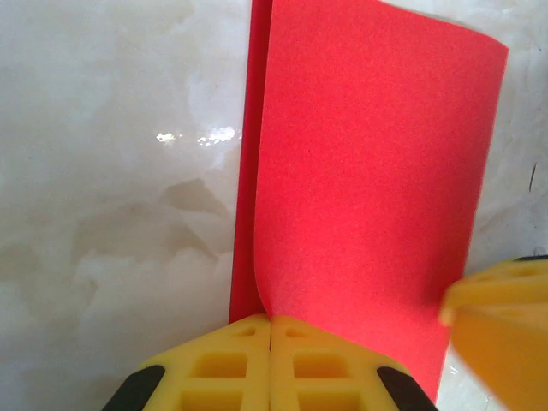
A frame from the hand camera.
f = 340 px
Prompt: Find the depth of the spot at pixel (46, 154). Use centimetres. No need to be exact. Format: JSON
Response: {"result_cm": 6}

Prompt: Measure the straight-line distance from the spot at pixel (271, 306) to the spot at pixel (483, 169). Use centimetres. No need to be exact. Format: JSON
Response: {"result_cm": 10}

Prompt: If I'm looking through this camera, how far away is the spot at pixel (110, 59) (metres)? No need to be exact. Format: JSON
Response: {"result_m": 0.06}

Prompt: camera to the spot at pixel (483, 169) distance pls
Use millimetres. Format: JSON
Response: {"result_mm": 128}

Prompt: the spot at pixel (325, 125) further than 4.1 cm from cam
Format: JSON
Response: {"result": true}

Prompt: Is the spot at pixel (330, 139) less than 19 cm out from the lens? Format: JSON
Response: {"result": true}

